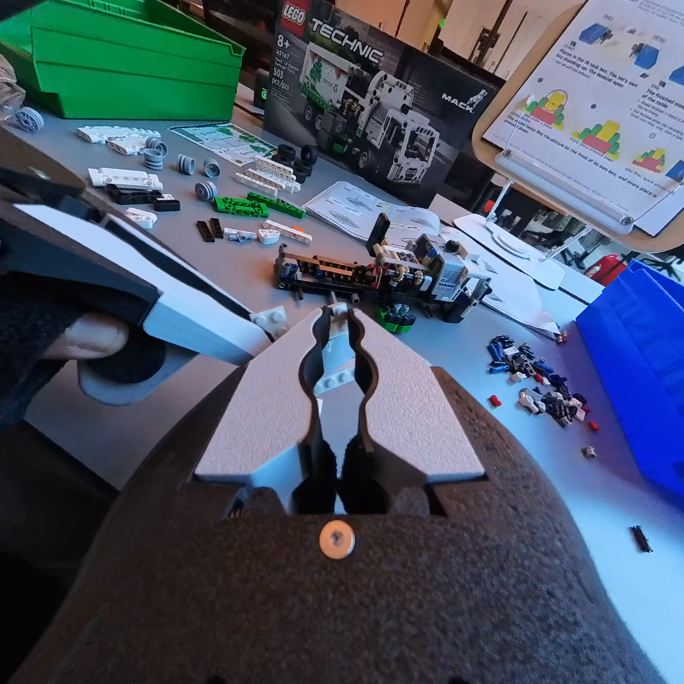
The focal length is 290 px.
(1) Given the spot at (228, 595) and the spot at (404, 404), return the one farther from the camera.
Solution: the spot at (404, 404)
